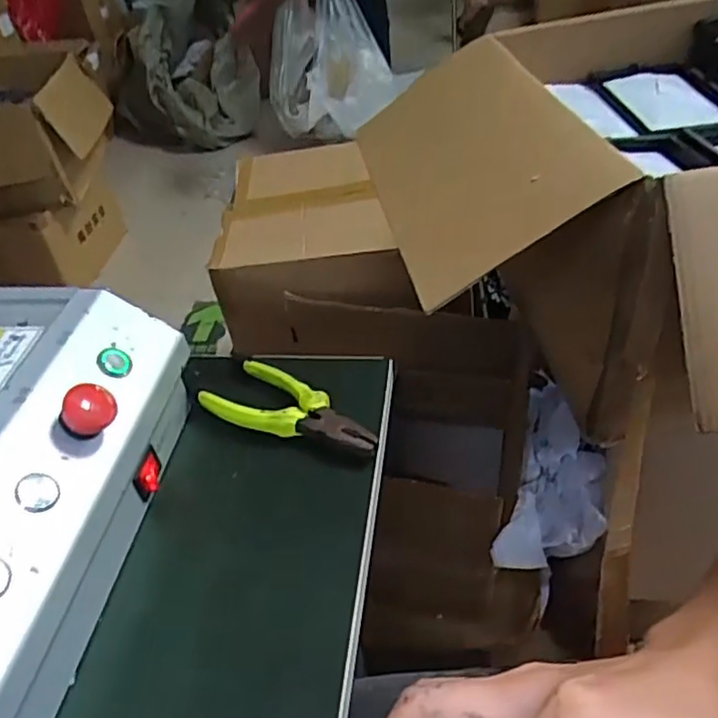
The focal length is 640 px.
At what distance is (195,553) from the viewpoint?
42.2 cm

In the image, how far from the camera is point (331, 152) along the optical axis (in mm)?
1237

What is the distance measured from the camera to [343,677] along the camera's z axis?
35.3 cm

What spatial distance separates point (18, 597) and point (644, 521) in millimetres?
568

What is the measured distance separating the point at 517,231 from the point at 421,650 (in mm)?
620

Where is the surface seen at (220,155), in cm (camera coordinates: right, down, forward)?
(-58.8, -86.2, 272.2)

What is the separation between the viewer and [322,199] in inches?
43.59

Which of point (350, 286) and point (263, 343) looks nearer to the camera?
point (350, 286)

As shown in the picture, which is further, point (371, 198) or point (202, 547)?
point (371, 198)

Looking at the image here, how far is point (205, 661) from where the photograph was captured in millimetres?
368

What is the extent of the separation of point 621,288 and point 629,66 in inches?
13.73

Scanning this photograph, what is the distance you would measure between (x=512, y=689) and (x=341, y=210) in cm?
97.0

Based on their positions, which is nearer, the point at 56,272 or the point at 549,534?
the point at 549,534

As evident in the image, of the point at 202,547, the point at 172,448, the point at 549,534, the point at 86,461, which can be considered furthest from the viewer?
the point at 549,534

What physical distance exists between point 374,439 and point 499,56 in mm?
465

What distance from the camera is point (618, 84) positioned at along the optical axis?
70.4 cm

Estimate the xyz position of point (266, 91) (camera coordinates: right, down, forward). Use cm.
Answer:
(-35.3, -102.1, 245.4)

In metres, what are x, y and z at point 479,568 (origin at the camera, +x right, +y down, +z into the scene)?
(0.136, 0.235, 0.722)

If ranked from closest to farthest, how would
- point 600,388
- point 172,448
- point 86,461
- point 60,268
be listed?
point 86,461
point 172,448
point 600,388
point 60,268

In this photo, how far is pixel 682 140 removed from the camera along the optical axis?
0.600 metres

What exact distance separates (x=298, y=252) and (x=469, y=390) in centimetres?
42.5

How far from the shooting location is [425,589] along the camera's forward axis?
2.526 ft

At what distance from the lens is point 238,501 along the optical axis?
1.464ft
